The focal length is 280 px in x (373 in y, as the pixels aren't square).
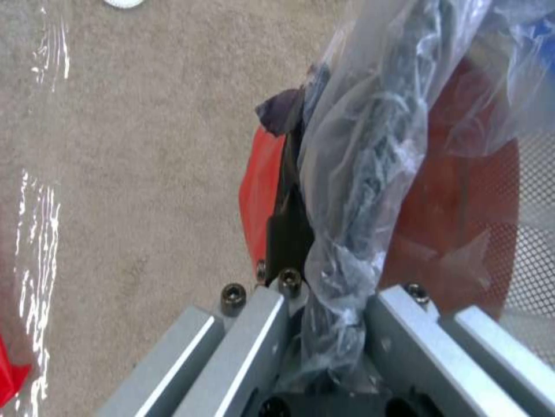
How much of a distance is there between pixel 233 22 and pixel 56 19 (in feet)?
0.834

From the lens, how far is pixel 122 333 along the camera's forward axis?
0.357m

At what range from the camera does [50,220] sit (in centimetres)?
34.4

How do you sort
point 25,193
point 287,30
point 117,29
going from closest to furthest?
point 25,193 < point 117,29 < point 287,30

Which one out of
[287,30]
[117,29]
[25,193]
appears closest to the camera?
[25,193]

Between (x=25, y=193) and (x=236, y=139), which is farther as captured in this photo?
(x=236, y=139)

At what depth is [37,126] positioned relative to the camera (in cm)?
35.4

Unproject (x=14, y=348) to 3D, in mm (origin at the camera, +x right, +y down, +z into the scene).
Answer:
(-293, 117, 314)

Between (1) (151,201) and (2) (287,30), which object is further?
(2) (287,30)

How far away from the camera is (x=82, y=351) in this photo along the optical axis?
33.7cm

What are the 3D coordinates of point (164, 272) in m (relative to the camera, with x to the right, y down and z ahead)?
(-0.154, 0.066, 0.386)

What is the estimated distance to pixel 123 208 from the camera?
378 mm

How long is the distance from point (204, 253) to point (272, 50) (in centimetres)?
29.9

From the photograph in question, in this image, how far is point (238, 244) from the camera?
431mm

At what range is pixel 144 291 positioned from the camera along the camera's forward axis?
373 mm

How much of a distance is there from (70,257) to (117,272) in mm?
54

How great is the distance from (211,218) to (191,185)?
47 millimetres

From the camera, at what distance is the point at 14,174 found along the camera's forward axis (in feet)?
1.109

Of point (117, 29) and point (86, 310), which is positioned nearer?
point (86, 310)

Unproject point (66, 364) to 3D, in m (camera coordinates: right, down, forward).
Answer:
(-0.248, 0.137, 0.330)

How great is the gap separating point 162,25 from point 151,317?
1.078 ft

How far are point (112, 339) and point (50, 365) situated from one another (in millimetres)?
64

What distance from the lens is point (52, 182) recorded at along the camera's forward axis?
0.351 m
